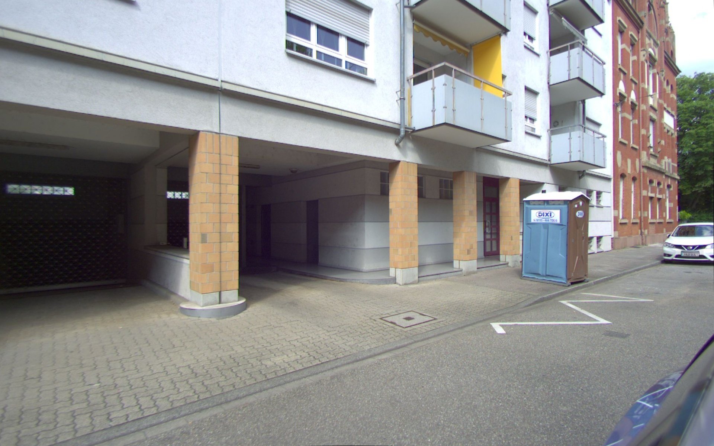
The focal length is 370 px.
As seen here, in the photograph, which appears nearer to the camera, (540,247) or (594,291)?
(594,291)

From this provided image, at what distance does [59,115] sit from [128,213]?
650 centimetres

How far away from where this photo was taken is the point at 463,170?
10.2m

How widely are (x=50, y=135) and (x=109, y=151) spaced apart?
1.58 metres

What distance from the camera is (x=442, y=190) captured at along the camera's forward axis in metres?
11.8

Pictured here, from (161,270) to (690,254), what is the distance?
1722 centimetres

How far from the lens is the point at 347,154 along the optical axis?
7.79m

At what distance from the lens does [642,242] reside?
21.2 m

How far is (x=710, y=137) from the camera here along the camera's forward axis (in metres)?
37.0

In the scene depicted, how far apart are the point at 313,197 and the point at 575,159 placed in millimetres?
9315

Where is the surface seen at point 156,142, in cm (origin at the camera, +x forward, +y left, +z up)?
(793, 422, 157)

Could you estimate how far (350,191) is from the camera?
10.1 m

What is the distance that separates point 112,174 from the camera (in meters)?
10.4

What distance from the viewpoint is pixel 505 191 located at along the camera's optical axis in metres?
12.0

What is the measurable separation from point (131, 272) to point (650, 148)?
2776cm

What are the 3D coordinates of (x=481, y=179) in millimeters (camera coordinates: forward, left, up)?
(13110, -4603, 1346)

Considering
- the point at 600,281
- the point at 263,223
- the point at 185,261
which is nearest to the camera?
the point at 185,261

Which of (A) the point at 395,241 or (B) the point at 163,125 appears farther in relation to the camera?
(A) the point at 395,241

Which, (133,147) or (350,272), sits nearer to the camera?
(133,147)

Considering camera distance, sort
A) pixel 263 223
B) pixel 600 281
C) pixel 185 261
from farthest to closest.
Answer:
1. pixel 263 223
2. pixel 600 281
3. pixel 185 261

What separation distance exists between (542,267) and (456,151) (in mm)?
3582

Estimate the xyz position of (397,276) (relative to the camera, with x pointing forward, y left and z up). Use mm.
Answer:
(8621, -1064, -1303)

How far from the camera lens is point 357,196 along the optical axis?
9.85 metres
